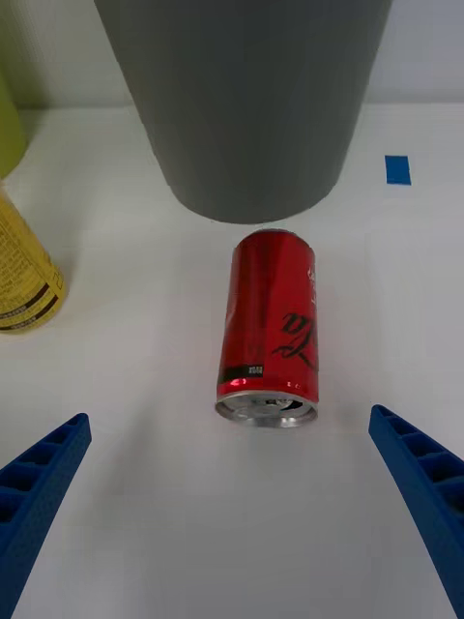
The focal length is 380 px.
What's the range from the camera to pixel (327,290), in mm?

261 mm, roughly.

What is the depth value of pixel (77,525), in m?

Estimated at 0.19 m.

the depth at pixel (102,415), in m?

0.23 m, roughly.

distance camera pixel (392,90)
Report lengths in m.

Estimated at 0.37 m.

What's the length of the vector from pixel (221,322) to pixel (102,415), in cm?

Close to 9 cm.

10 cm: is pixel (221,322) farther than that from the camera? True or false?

true

